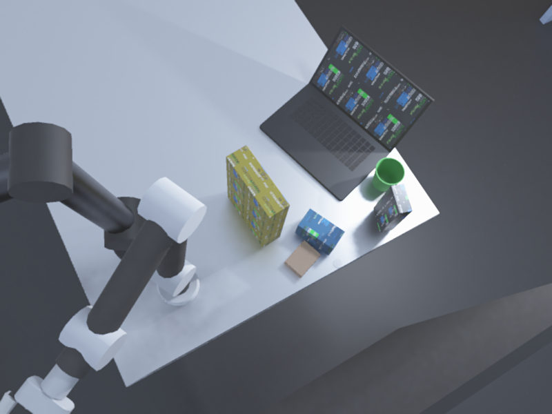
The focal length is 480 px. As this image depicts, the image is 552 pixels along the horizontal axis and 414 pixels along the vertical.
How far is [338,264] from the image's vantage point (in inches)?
53.30

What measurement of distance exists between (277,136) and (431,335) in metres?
0.75

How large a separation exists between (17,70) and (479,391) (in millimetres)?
2232

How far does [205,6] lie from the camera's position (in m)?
1.62

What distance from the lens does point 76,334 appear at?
881 mm

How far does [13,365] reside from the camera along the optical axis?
203.5 centimetres

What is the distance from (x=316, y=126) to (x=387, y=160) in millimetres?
246

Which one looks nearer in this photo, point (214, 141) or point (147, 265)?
point (147, 265)

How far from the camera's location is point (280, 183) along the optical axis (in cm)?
142.5

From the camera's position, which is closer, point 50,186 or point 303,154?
point 50,186

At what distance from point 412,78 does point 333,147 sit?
57.69 inches

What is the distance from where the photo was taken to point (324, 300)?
2233 millimetres

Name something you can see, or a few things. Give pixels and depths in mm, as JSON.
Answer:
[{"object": "laptop", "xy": [347, 115], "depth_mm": 1506}, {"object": "box", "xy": [392, 208], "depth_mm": 1270}]

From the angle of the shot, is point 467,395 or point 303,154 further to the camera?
point 303,154

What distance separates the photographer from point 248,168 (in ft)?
3.72

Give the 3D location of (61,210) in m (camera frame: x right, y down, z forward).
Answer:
(-0.605, 0.009, 1.345)

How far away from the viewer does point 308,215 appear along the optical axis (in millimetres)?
1321

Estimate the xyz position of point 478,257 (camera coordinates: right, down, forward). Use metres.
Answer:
(1.003, 0.248, 2.365)
